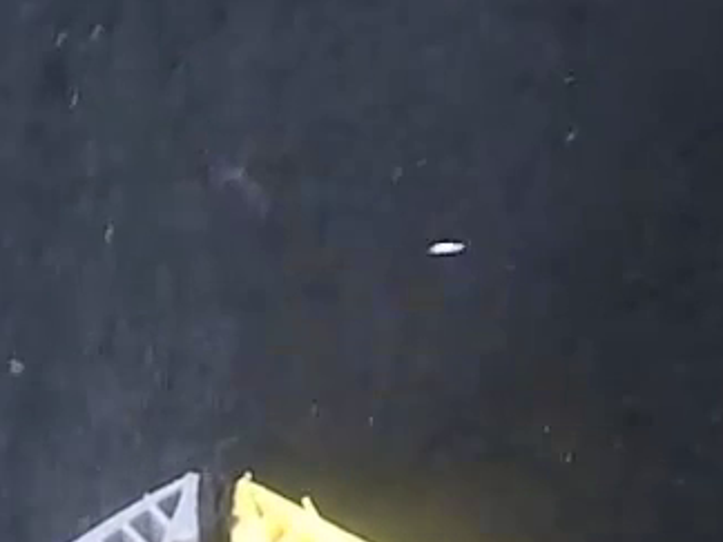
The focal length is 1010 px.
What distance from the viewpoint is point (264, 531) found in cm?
11.3

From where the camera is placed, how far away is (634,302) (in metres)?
0.14

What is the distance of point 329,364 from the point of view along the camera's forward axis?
13.5 centimetres

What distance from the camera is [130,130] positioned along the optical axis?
13.5 cm

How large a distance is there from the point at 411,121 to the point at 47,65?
0.161 feet

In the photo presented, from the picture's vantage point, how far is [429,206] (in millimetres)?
140

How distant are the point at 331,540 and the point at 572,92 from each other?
0.07 m

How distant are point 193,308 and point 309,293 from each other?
0.02 m

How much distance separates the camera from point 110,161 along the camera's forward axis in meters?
0.13

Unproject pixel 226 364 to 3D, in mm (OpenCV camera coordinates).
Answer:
(-18, 12, 133)

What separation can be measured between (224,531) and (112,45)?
6.6 centimetres

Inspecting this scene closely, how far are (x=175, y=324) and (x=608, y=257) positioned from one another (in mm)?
60

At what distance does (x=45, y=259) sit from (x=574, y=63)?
0.253 ft

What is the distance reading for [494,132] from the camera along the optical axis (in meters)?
0.14

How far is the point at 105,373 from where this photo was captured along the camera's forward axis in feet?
0.43

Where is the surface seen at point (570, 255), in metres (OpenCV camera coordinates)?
(0.029, -0.002, 0.142)

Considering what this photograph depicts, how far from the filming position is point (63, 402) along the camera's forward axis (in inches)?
5.08

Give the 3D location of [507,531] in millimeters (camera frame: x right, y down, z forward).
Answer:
(20, 35, 136)
